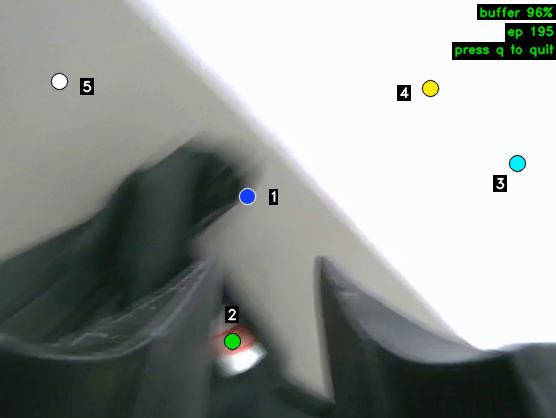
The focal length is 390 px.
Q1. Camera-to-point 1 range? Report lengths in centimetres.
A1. 21.1 centimetres

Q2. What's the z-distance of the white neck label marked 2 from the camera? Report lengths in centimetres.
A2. 18.2 centimetres

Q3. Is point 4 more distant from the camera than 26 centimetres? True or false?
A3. false

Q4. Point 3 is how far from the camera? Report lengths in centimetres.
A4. 17.9 centimetres

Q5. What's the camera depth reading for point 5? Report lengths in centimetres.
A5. 16.4 centimetres

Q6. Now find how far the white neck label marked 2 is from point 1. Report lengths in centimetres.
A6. 7.5 centimetres

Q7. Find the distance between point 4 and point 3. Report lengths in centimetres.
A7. 5.5 centimetres

